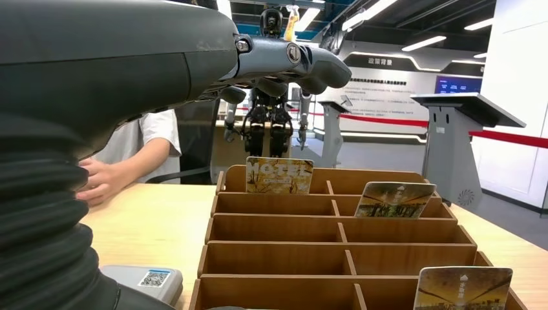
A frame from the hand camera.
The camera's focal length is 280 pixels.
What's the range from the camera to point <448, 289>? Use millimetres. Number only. 152
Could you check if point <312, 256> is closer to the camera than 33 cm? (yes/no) Yes.
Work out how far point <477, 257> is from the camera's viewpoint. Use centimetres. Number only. 20.1
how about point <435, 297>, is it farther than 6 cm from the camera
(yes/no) Yes.
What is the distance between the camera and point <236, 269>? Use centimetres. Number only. 19.4
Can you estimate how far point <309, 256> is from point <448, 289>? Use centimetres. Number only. 8.3
